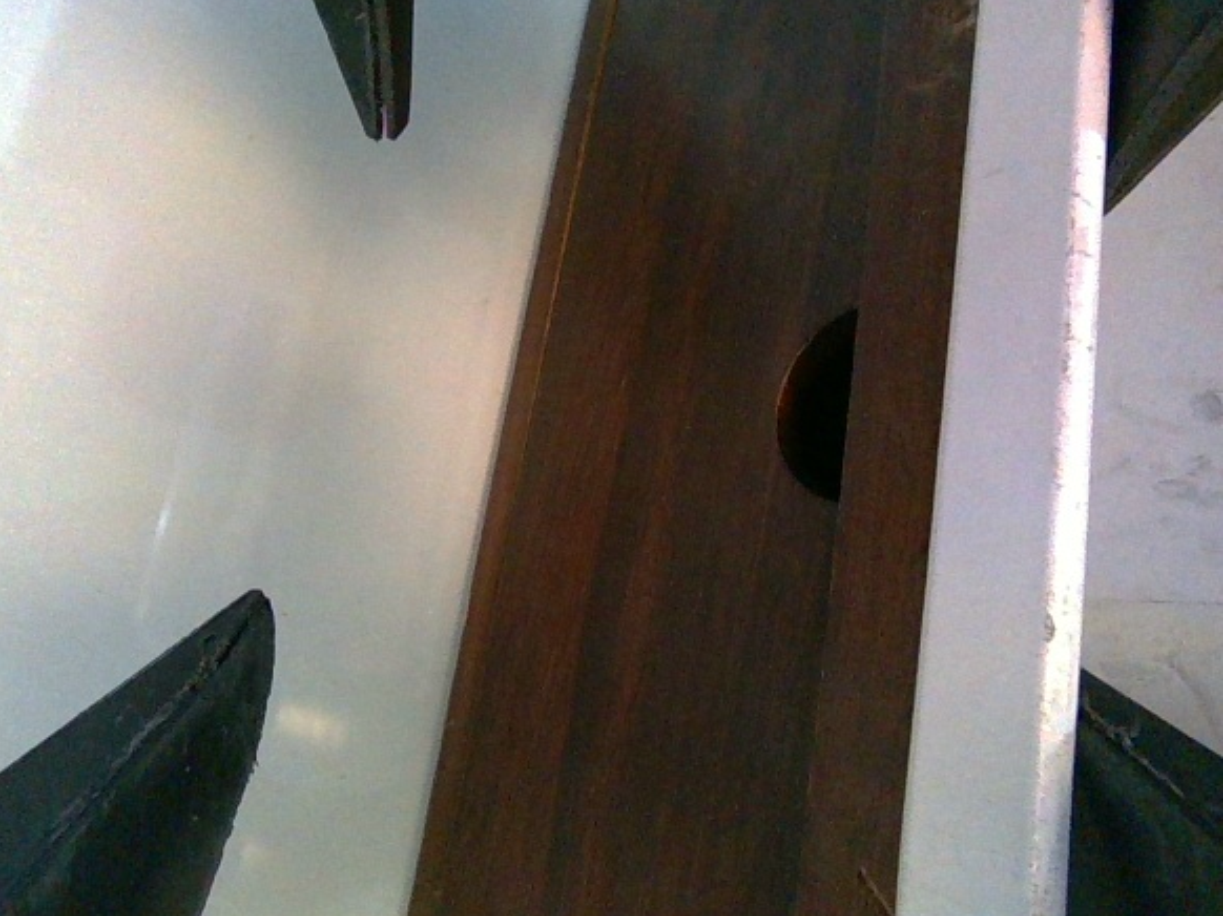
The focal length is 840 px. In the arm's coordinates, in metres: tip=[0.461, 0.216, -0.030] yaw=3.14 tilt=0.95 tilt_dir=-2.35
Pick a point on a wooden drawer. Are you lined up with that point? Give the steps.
Wooden drawer: pixel (677, 559)
Spot straight below the gripper: (190, 570)
Gap right in the image: about 0.069 m
Gap up in the image: about 0.005 m
Image right, in the arm's axes = (cos(yaw), sin(yaw)) = (cos(3.14), sin(3.14)) = (-1.000, 0.002)
Image up, in the arm's axes = (-sin(yaw), cos(yaw)) = (-0.002, -1.000)
Move = gap right * image right + gap up * image up = 0.069 * (-1.000, 0.002) + 0.005 * (-0.002, -1.000) = (-0.069, -0.005) m
Target = tip + move = (0.461, 0.216) + (-0.069, -0.005) = (0.392, 0.211) m
Distance to move = sqrt((-0.069)^2 + (-0.005)^2) = 0.069 m
Lined up (within 0.02 m)? 0.069 >= 0.02, so no
